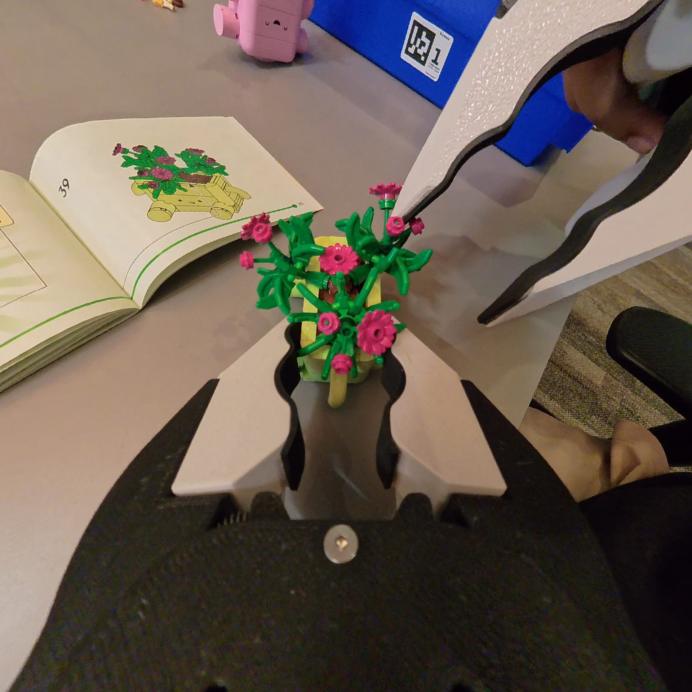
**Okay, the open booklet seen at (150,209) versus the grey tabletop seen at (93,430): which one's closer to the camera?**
grey tabletop

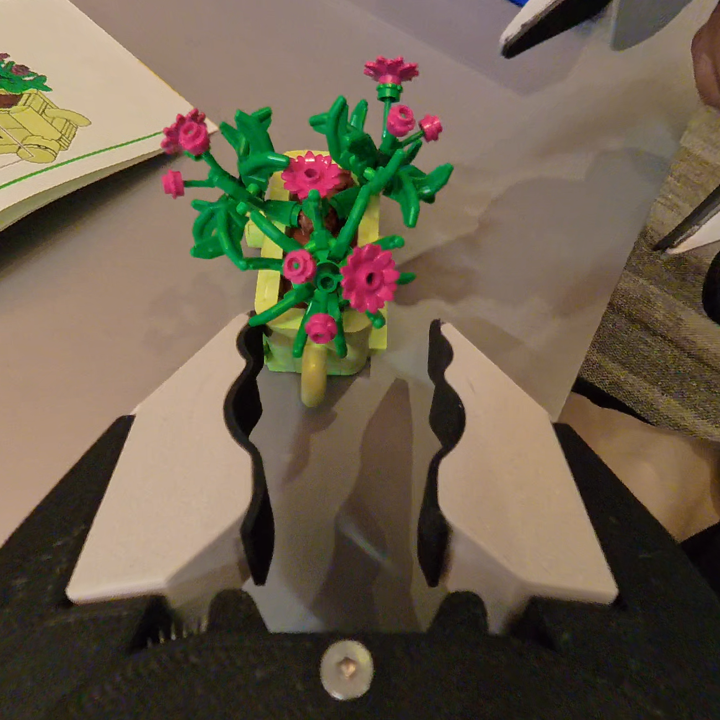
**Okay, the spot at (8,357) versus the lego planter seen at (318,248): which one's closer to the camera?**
lego planter seen at (318,248)

